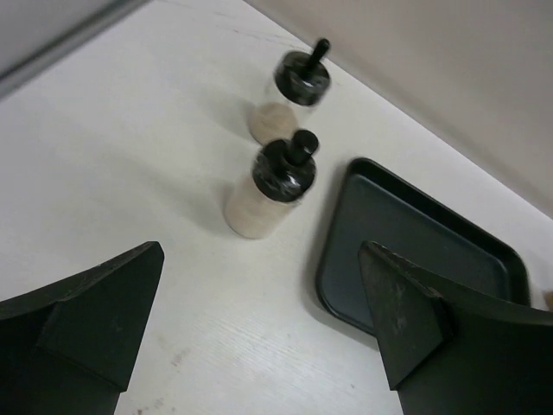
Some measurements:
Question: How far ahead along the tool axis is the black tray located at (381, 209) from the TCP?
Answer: Around 8.9in

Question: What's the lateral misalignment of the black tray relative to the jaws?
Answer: Right 6.4in

